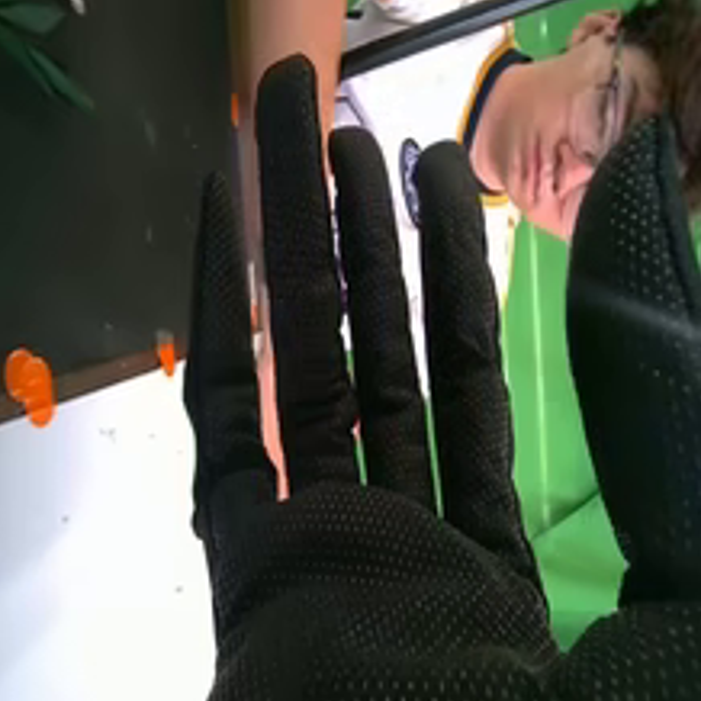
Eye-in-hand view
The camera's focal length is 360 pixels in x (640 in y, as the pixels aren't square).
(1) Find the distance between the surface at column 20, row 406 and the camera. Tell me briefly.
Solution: 152 mm or so.
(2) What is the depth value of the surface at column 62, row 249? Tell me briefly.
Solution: The depth is 173 mm.
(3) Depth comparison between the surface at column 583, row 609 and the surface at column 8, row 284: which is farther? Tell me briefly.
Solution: My answer is the surface at column 583, row 609.
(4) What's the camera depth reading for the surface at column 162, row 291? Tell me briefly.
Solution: Around 233 mm.
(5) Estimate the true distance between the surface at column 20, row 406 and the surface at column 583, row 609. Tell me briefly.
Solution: Roughly 1407 mm.
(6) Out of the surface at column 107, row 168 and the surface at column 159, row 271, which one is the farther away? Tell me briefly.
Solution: The farther one is the surface at column 159, row 271.
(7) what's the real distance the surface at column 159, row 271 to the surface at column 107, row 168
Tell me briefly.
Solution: Estimated: 43 mm.
